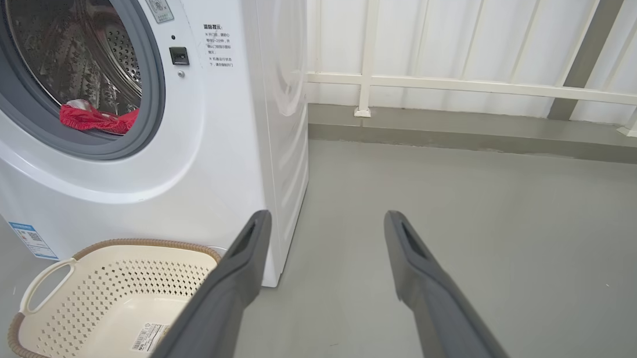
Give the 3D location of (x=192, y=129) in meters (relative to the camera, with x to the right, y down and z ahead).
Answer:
(-0.191, -0.074, 0.435)

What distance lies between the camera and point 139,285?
59.9 cm

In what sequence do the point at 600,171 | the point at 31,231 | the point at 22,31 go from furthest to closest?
the point at 600,171 > the point at 31,231 > the point at 22,31

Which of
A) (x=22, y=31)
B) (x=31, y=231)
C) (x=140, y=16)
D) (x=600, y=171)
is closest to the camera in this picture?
(x=140, y=16)

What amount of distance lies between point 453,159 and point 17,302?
1.397 metres

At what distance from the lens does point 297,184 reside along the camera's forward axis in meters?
0.757

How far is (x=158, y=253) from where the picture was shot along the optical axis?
0.562 metres

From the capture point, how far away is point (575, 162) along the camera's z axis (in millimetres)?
1143

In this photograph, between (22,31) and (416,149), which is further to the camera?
(416,149)

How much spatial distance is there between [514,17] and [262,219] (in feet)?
4.749

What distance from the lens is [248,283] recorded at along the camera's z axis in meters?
0.083

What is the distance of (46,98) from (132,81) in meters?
0.302

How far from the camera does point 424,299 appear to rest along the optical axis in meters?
0.071

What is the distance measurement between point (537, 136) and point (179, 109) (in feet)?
4.417

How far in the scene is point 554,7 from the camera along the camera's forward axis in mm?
1091

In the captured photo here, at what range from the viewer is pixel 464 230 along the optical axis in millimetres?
803

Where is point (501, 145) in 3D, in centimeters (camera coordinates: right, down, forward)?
(76.9, -14.1, 120.3)

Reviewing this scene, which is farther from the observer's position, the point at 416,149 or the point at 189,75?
the point at 416,149

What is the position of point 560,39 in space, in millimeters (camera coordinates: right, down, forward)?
(972, -563, 1145)

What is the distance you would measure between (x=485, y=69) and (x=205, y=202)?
4.203 ft

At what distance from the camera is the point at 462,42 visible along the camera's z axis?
1.205m

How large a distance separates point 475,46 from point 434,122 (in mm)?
334
